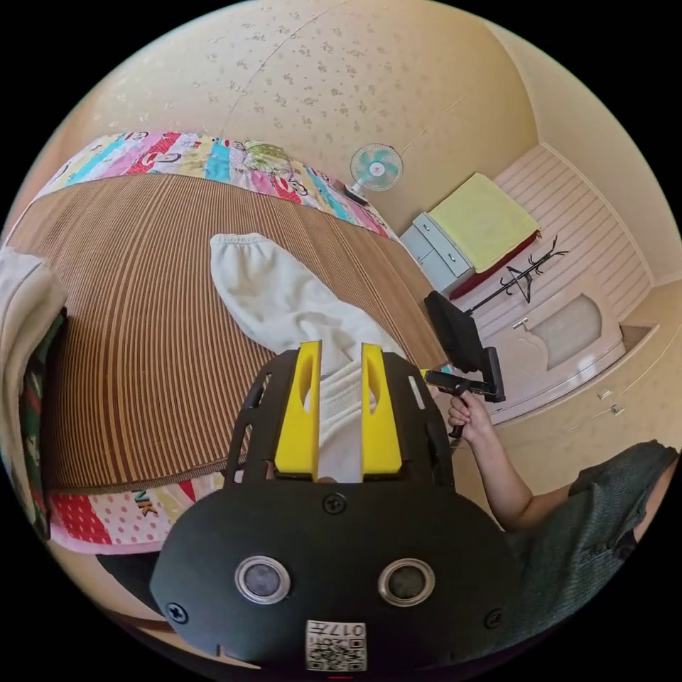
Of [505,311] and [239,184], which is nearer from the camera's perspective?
[239,184]

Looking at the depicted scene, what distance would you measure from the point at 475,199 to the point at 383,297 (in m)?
2.263

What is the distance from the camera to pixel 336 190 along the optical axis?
1221 millimetres

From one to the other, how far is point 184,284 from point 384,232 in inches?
50.22

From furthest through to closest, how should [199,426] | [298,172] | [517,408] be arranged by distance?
[517,408], [298,172], [199,426]

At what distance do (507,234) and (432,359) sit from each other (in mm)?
2044

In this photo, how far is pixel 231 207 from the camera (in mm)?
474

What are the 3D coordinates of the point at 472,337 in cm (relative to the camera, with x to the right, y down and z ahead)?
(65.1, -5.5, 89.6)

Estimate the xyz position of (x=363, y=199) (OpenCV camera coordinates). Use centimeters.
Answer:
(14.7, -118.6, 132.8)

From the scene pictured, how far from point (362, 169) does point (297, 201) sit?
0.856 m

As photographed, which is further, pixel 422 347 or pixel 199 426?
pixel 422 347

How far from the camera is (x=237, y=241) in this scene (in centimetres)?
37.1

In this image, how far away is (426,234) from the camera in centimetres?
204.8

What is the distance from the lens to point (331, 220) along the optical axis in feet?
2.759

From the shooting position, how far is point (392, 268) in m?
0.935

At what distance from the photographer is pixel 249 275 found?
35.8cm

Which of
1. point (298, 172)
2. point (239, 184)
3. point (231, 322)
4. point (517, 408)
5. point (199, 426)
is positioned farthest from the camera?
point (517, 408)

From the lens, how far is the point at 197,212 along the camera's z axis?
38.0cm

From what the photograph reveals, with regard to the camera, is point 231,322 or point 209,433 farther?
point 231,322

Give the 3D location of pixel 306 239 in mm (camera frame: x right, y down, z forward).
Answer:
(-133, -380, 628)

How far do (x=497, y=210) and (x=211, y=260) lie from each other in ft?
8.726

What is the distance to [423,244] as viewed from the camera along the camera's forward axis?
209.2cm

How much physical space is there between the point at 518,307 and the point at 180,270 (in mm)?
2816
